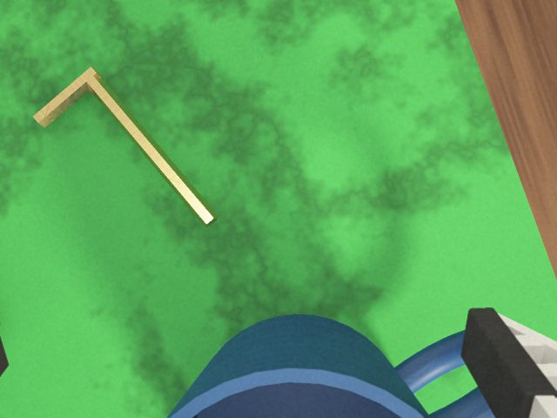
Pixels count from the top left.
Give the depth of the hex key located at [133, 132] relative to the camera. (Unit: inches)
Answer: 6.9 in.
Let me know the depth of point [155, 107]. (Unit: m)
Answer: 0.183 m.
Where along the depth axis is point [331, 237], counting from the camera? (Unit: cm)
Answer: 17.6 cm.
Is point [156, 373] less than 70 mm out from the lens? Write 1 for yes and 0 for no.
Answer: 0
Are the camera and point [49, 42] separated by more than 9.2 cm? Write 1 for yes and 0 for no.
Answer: 1
